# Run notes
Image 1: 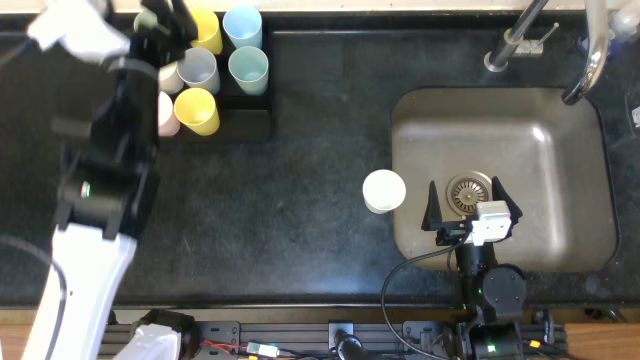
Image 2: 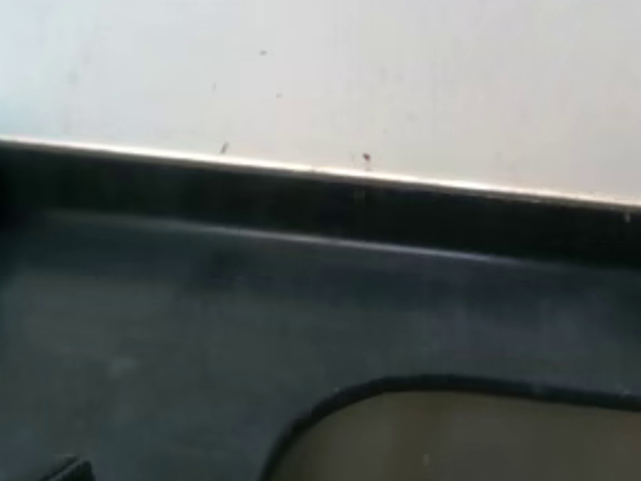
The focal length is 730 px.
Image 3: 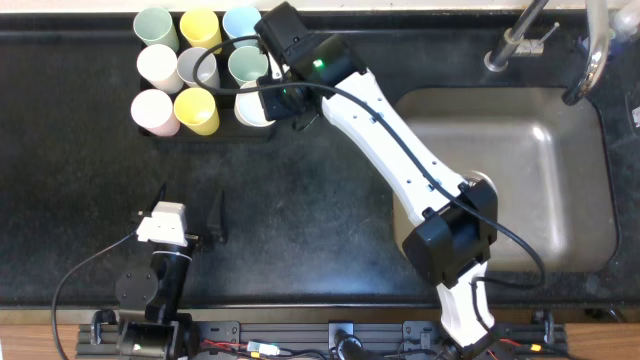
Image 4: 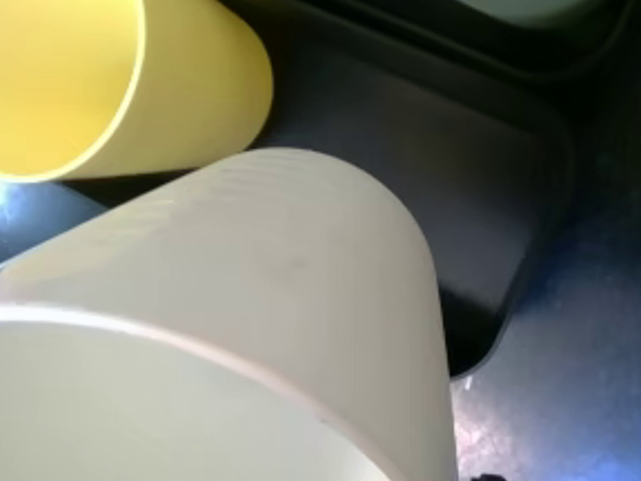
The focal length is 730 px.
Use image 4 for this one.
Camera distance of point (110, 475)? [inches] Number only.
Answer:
5.3
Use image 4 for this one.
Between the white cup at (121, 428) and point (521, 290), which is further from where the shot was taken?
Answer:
point (521, 290)
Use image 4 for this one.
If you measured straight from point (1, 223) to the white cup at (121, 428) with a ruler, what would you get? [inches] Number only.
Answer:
8.1
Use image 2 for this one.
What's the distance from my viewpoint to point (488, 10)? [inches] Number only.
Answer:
16.9
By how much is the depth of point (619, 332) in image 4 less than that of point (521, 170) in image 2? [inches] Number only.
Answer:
10.0
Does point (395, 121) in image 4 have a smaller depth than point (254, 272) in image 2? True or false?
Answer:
True.
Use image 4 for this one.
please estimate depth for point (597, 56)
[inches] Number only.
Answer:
8.2
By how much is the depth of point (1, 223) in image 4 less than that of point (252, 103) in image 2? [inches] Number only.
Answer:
7.0
